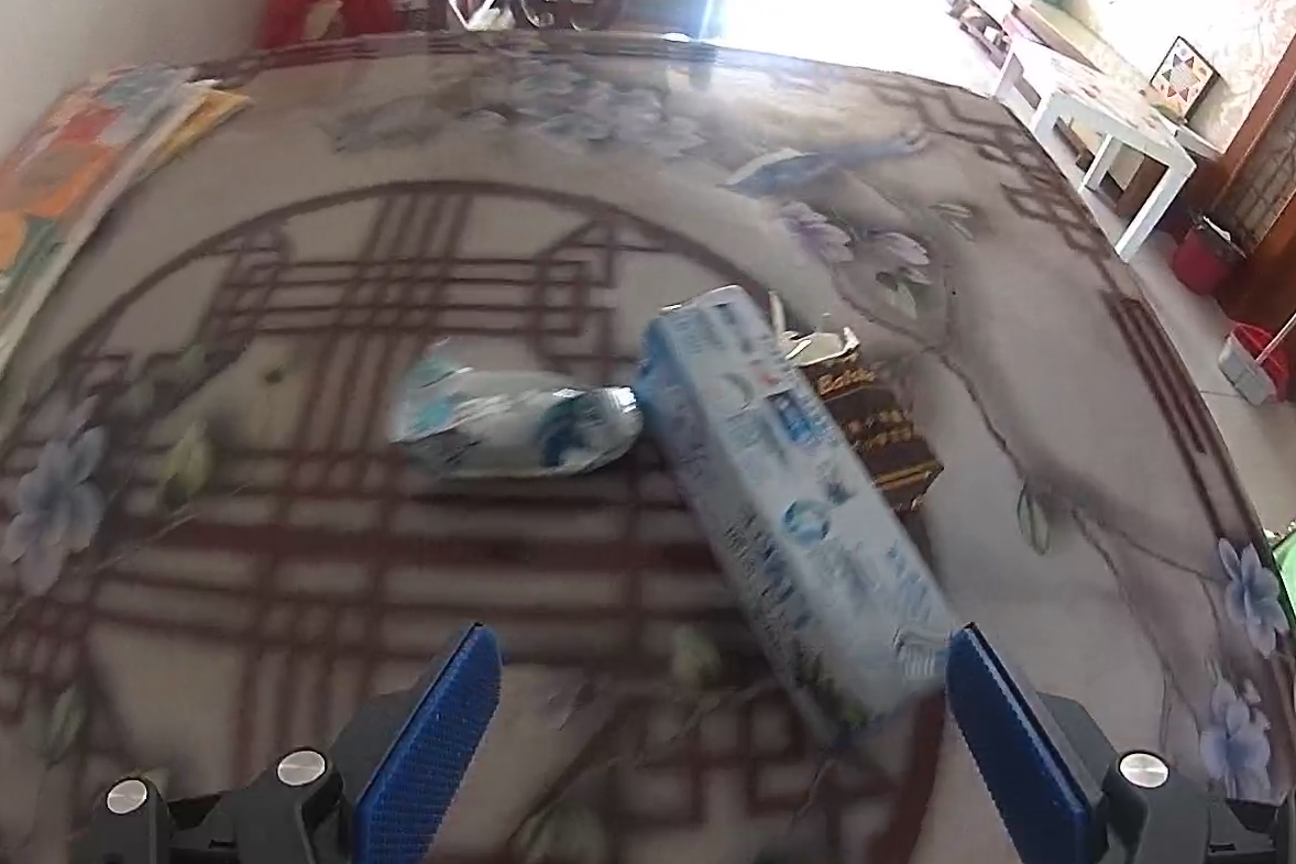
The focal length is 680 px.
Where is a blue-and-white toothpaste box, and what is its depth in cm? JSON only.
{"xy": [848, 616], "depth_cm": 17.5}
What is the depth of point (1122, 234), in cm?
186.6
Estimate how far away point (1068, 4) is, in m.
2.607
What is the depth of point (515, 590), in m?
0.212
